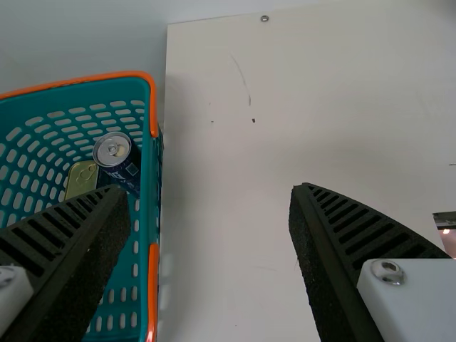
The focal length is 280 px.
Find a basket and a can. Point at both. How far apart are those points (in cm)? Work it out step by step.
Basket: pixel (54, 121), depth ≈ 44.7 cm
Can: pixel (116, 154), depth ≈ 37.2 cm
Difference across the image ≈ 14.4 cm
Depth difference = 44.7 − 37.2 = 7.5 cm
Straight-line distance = √(difference across the image² + depth difference²) = √(14.4² + 7.5²) = 16.2 cm
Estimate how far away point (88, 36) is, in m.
0.50
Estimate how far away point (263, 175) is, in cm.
35.2
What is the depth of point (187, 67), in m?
0.44
